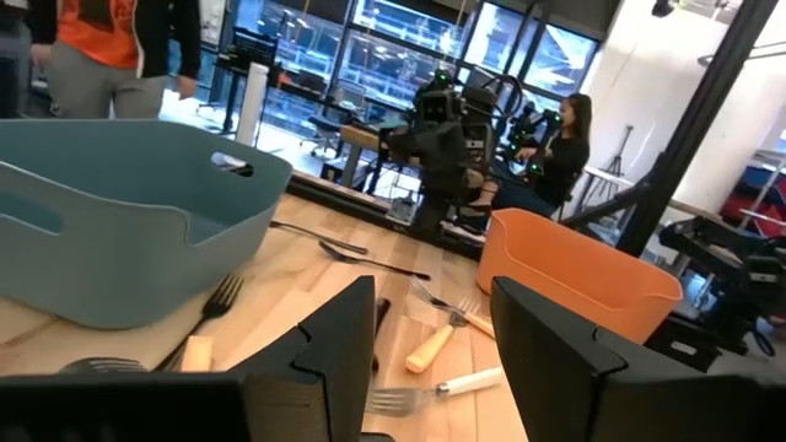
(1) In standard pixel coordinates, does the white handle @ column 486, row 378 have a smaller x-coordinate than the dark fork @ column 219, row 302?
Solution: no
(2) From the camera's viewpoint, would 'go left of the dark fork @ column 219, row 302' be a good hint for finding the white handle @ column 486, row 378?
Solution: no
